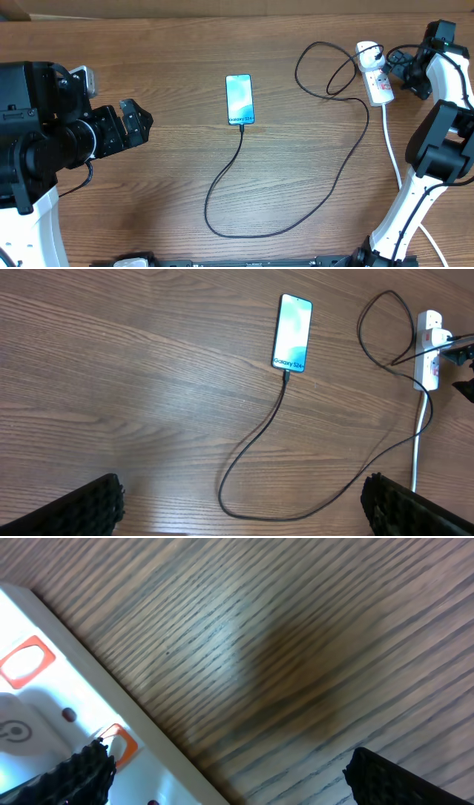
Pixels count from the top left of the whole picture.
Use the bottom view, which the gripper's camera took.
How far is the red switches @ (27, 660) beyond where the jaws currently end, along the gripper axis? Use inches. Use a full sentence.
The along-axis distance from the fingertips to the red switches @ (27, 660) works out to 1.1 inches.

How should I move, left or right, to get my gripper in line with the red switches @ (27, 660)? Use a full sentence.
To grasp the red switches @ (27, 660), the jaws have to slide left.

